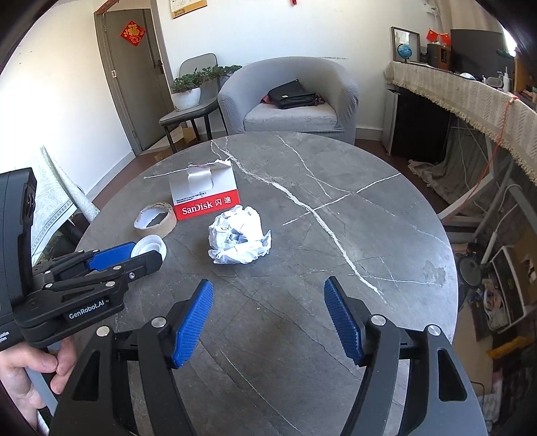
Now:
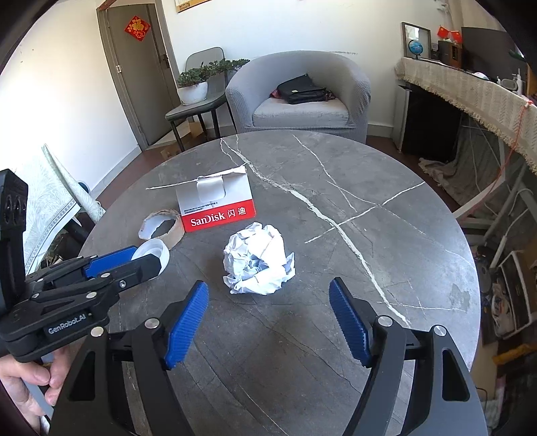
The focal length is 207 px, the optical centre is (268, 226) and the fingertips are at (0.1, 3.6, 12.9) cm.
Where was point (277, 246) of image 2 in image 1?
[255, 223]
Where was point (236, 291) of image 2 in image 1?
[218, 260]
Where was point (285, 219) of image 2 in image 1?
[266, 207]
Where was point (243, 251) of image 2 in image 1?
[225, 225]
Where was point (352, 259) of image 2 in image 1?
[325, 237]
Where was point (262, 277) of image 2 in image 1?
[240, 247]
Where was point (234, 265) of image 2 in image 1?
[217, 238]
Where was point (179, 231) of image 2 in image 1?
[172, 222]
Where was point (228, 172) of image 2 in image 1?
[214, 162]
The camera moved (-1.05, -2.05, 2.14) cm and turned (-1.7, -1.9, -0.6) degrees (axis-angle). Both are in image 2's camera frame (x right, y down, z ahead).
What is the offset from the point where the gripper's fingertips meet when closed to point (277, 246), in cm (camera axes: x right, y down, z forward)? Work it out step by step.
Same point in image 1: (255, 223)
Lens distortion: small
Without the rotation = (255, 223) rotated by (1.7, 1.9, 0.6) degrees = (262, 217)
Disparity in y = 217 - 246 = -29 px
Pixels from centre = 217 - 226 = -9 px
Depth = (focal length * move down - pixels from centre * move ahead) / disparity = (207 * (-2.05) - (-9) * 2.14) / (-29) = (-424.35 - (-19.26)) / (-29) = -405.09 / (-29) = 14.0 cm
Right of the camera = (x - centre x) * depth / focal length = (277 - 268) * 14.0 / 207 = 0.6 cm
Down from the camera = (y - centre y) * depth / focal length = (246 - 226) * 14.0 / 207 = 1.4 cm
Offset = (right, down, depth) - fingertips = (0.6, 1.4, 14.0) - (0.1, 3.6, 12.9) = (0.5, -2.2, 1.1) cm
Between the fingers? no
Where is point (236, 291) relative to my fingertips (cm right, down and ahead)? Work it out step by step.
Same point in image 1: (218, 260)
Lens distortion: small
Without the rotation = (218, 260) rotated by (1.7, 1.9, 0.6) degrees = (225, 253)
Disparity in y = 253 - 291 = -38 px
Pixels from centre = 253 - 226 = 27 px
Depth = (focal length * move down - pixels from centre * move ahead) / disparity = (207 * (-2.05) - 27 * 2.14) / (-38) = (-424.35 - 57.78) / (-38) = -482.13 / (-38) = 12.7 cm
Right of the camera: about -2.1 cm
Down from the camera: about 4.2 cm
Offset = (right, down, depth) - fingertips = (-2.1, 4.2, 12.7) - (0.1, 3.6, 12.9) = (-2.2, 0.6, -0.2) cm
Between the fingers? maybe
